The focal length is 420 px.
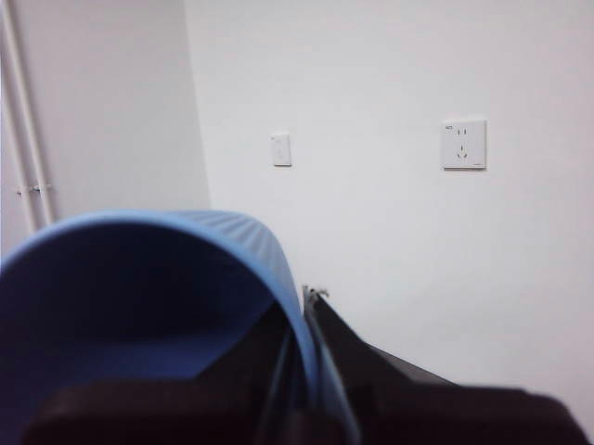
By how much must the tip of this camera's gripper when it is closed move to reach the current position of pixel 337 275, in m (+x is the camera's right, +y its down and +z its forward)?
(0.087, 0.118, 0.962)

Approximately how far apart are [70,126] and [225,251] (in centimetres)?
124.1

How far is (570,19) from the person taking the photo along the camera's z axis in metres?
0.60

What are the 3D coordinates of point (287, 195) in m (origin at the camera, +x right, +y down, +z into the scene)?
(-0.047, -0.071, 1.141)

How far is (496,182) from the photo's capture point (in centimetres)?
74.8

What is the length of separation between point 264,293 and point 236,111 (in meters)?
1.07

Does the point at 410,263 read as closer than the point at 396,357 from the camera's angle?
Yes

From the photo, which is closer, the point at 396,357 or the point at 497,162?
the point at 497,162

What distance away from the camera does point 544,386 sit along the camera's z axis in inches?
30.88

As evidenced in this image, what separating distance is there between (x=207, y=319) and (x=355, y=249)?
861 mm

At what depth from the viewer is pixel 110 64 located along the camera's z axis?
1.21 metres

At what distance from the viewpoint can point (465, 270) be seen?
2.741ft

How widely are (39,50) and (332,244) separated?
0.95 meters

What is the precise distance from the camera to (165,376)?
15.8 cm

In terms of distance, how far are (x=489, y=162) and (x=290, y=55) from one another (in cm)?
53.9

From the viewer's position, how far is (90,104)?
1219 mm

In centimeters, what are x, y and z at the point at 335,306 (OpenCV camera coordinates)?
(8.4, 23.1, 113.2)

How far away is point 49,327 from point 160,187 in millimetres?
1296

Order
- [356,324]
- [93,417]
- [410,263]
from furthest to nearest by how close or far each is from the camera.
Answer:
[356,324] > [410,263] > [93,417]

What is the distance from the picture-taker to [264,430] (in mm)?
74

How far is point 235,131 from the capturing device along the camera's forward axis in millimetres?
1225

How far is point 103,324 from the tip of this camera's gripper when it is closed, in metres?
0.07

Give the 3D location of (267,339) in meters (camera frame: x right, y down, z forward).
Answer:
(-0.008, 0.027, 0.097)

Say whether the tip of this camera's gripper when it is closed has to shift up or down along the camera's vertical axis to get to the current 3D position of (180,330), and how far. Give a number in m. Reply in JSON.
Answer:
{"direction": "down", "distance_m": 0.021}

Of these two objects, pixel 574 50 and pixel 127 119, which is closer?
pixel 574 50

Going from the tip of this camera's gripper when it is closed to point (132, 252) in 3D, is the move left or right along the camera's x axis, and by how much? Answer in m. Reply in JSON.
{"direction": "left", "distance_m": 0.064}

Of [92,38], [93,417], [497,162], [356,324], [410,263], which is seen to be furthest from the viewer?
[92,38]
